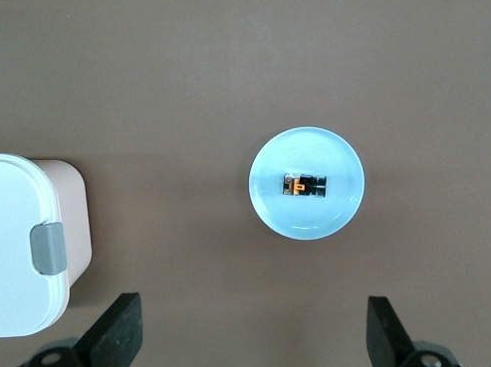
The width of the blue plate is 18.4 cm.
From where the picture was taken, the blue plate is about 62.7 cm away.
